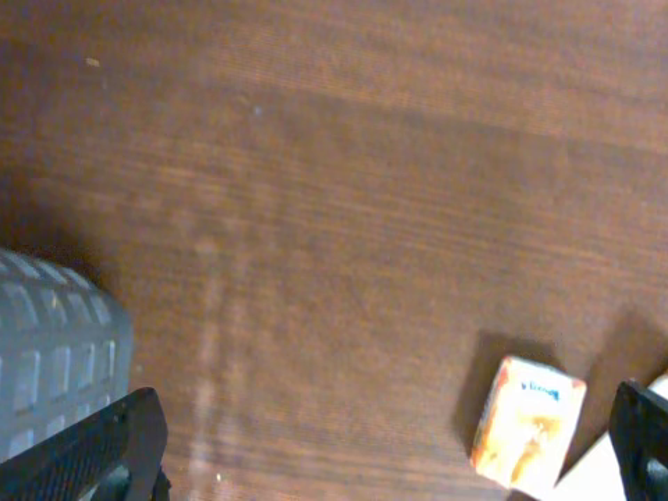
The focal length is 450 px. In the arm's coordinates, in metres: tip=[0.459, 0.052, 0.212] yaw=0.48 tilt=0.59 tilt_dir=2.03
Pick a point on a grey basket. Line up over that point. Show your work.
Grey basket: pixel (38, 331)
Where the gripper would land: (384, 344)
Gap right in the image ≈ -0.160 m
Gap up in the image ≈ 0.010 m
Image right, in the arm's axes = (cos(yaw), sin(yaw)) = (cos(0.48), sin(0.48)) = (0.887, 0.462)
Image up, in the arm's axes = (-sin(yaw), cos(yaw)) = (-0.462, 0.887)
Move = gap right * image right + gap up * image up = -0.160 * (0.887, 0.462) + 0.010 * (-0.462, 0.887) = (-0.147, -0.065) m
New position = tip + move = (0.459, 0.052) + (-0.147, -0.065) = (0.312, -0.013) m
Length of the move = sqrt((-0.147)^2 + (-0.065)^2) = 0.161 m
Lined up before moving (within 0.02 m)? 0.161 >= 0.02, so no
